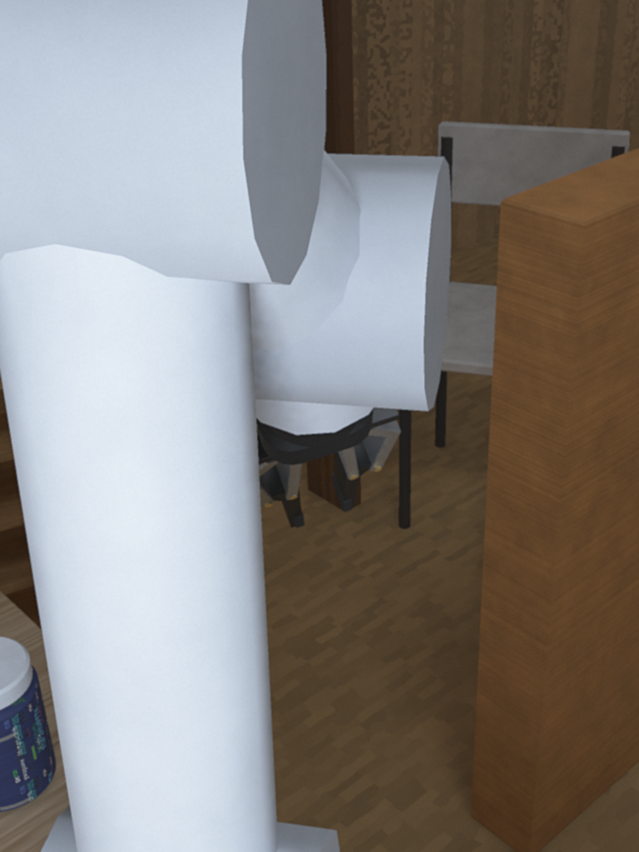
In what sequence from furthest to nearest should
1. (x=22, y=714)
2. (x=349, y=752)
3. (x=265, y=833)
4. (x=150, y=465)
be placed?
(x=349, y=752), (x=22, y=714), (x=265, y=833), (x=150, y=465)

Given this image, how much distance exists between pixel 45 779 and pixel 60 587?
445 mm

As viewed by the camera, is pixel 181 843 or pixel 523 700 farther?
pixel 523 700

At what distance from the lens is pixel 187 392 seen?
1.097ft

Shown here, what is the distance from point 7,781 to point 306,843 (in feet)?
1.11

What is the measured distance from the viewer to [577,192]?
4.483ft

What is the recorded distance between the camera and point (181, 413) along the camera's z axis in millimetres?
336

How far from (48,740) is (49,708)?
7.8cm

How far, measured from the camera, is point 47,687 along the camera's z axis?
85.4 cm

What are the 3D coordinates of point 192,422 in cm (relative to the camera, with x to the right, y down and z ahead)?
(-3.8, -0.1, 33.9)

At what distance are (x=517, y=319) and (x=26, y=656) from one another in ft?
2.81

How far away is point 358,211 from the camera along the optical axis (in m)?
0.42

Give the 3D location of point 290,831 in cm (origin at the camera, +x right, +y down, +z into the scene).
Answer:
(-1.2, 17.3, 47.7)

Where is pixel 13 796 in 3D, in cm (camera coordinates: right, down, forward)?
(-20.2, 24.5, 74.1)

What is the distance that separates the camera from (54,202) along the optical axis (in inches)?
11.55

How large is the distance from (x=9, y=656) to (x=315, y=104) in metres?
0.50

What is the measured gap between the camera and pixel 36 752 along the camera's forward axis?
742 mm

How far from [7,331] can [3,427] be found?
1.75m

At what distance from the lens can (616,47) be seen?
4.11 m

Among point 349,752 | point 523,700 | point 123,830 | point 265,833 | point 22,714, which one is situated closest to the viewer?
point 123,830

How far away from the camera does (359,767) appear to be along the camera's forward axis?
2.01 meters

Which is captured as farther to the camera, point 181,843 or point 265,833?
point 265,833

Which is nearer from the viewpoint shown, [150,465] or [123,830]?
[150,465]
